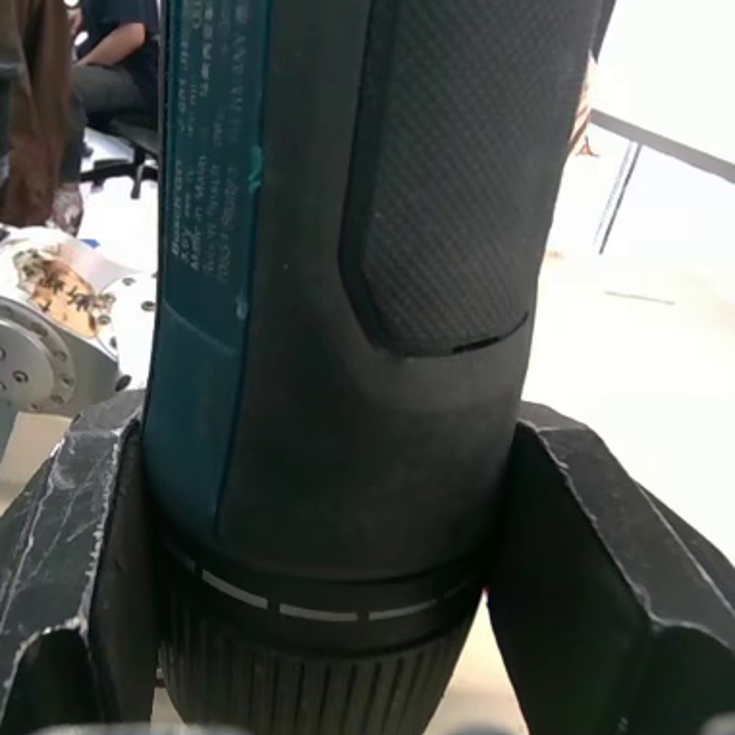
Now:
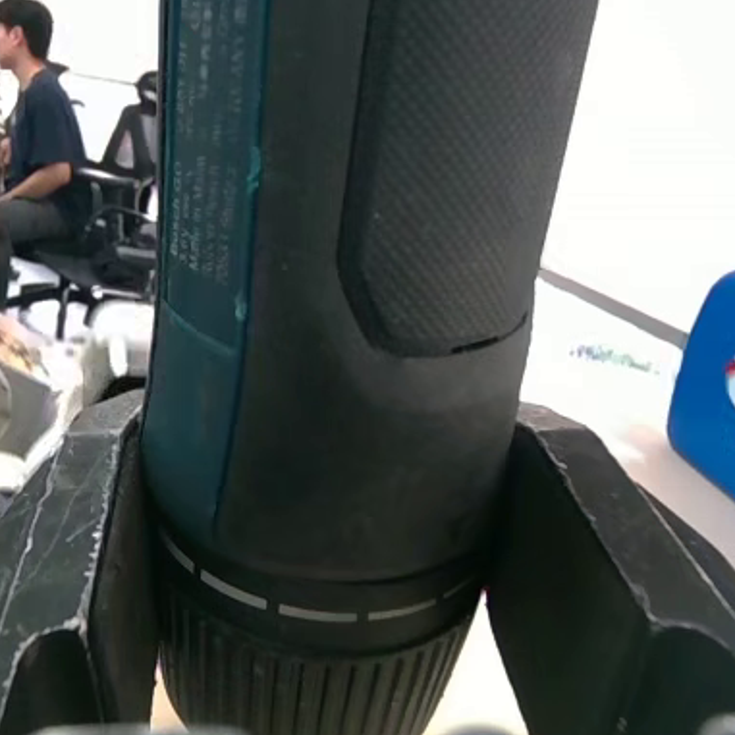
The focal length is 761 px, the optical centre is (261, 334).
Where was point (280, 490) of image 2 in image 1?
on the gripper
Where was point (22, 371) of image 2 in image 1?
moved
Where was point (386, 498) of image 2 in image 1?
on the gripper
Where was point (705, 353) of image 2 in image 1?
out of view
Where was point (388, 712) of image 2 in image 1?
on the gripper
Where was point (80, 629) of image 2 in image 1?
on the gripper
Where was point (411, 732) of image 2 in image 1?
on the gripper
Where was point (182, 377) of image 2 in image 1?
on the gripper
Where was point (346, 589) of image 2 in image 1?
on the gripper
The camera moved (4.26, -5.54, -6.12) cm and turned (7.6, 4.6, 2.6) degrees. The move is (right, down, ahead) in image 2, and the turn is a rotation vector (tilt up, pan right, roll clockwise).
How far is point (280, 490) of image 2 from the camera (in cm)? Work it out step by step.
In image 1: it moves with the camera, so can't triangulate
Estimated depth ≈ 6.6 cm
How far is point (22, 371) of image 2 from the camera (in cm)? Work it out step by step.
In image 1: it moved, so can't triangulate
Estimated depth ≈ 34.3 cm
